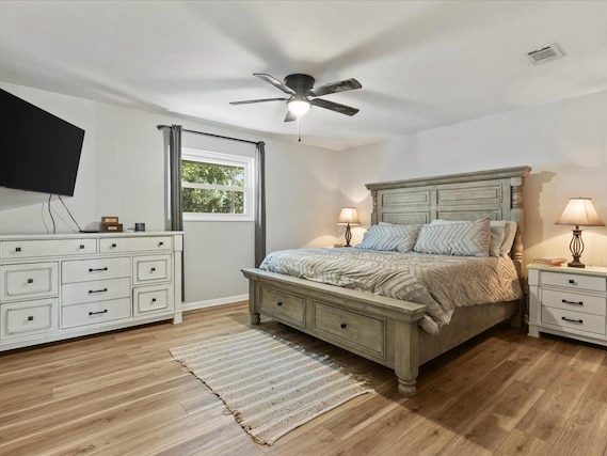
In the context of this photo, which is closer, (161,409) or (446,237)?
(161,409)

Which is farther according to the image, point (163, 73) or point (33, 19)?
point (163, 73)

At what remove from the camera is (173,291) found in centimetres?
360

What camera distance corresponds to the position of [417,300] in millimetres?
2150

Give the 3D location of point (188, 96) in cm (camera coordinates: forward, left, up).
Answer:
(335, 118, 135)

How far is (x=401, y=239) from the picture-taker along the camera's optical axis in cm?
386

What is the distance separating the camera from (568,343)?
2.96 metres

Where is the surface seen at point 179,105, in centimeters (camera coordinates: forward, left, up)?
(360, 137, 136)

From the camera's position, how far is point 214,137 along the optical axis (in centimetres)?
436

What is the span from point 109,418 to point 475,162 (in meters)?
4.32

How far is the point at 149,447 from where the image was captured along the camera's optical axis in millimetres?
1606

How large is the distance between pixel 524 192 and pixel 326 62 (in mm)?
2653

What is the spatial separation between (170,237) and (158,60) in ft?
5.82

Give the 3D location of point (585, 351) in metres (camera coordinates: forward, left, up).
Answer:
(2.76, -2.42, -1.06)

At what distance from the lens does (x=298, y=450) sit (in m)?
1.59

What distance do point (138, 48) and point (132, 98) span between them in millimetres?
1167

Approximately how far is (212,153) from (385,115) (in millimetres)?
2290

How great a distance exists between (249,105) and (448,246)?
8.64 feet

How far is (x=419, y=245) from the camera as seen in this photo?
3.67 m

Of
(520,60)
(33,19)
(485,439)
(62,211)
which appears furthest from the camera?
(62,211)

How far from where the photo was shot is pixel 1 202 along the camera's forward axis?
3.06 metres

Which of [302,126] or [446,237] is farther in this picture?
[302,126]

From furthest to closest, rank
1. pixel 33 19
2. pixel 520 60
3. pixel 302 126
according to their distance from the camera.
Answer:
pixel 302 126 > pixel 520 60 > pixel 33 19
